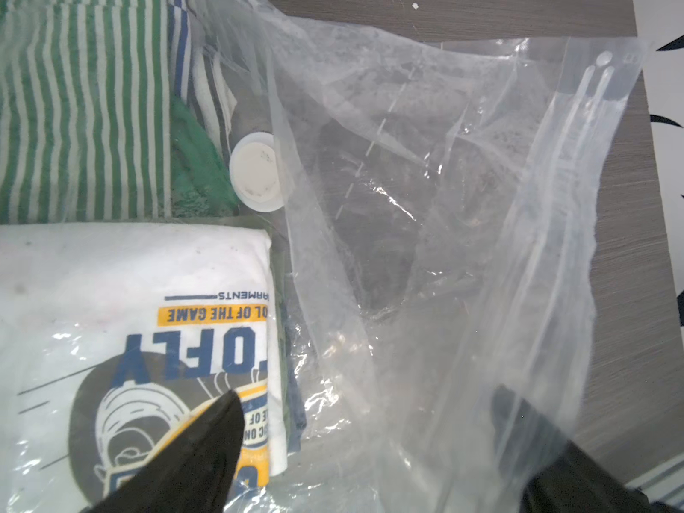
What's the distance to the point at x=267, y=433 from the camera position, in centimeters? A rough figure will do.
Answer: Its depth is about 20 cm.
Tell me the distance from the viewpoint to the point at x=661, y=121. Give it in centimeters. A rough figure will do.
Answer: 42 cm or so.
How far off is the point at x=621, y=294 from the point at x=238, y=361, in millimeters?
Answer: My estimate is 503 mm.
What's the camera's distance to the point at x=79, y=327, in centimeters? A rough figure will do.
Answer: It's roughly 16 cm from the lens.
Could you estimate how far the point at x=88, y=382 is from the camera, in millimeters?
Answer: 164 mm, roughly.
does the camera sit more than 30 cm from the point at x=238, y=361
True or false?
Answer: False.
